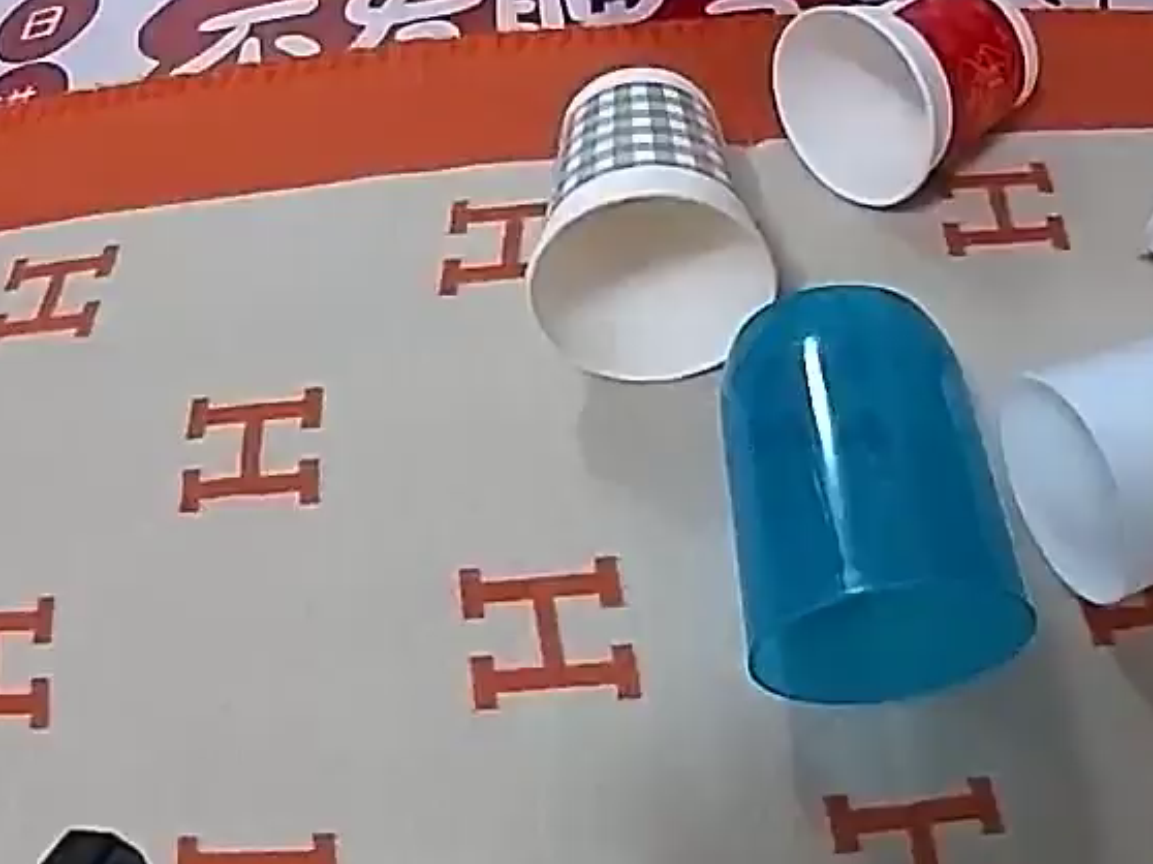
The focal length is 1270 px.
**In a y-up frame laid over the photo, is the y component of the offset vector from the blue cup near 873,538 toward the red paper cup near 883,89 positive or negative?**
positive

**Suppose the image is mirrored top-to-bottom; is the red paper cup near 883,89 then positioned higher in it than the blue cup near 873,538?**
no

